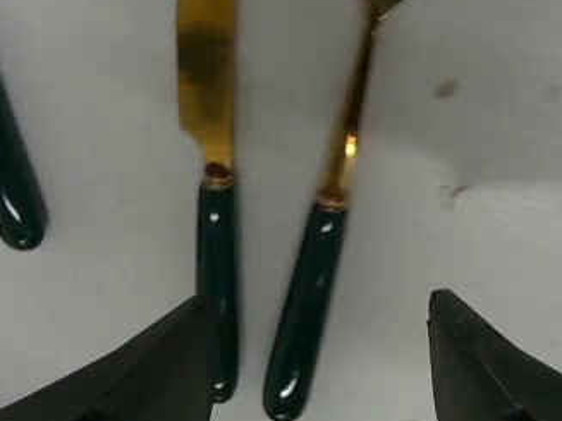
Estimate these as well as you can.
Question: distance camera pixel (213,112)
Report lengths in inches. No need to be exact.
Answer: Approx. 7 inches.

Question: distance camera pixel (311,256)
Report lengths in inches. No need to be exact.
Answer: Approx. 8 inches.

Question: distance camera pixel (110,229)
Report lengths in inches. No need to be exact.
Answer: Approx. 9 inches.

